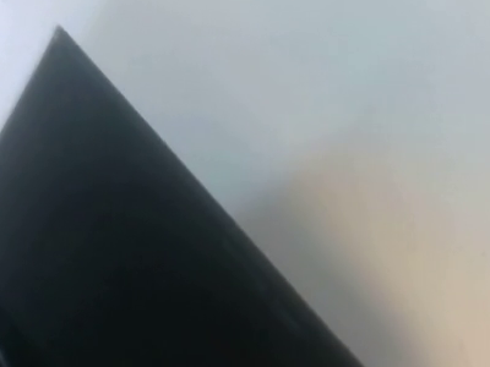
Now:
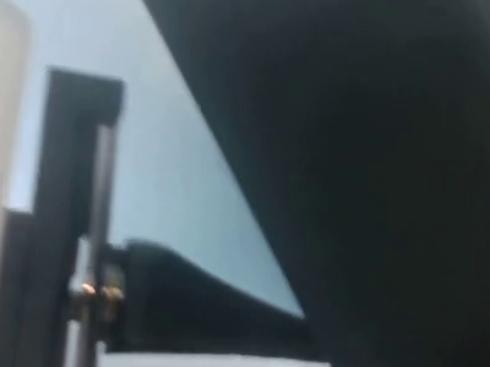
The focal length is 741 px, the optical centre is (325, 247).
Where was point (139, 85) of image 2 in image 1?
out of view
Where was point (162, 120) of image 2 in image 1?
out of view
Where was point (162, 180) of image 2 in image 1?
out of view
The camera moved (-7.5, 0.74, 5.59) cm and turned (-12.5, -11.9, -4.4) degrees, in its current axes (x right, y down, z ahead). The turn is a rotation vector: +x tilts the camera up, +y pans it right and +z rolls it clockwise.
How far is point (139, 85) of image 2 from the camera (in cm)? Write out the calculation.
Match in image 1: out of view, so can't triangulate
Estimated depth ≈ 27.7 cm
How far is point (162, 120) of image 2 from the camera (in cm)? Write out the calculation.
Match in image 1: out of view, so can't triangulate
Estimated depth ≈ 27.3 cm
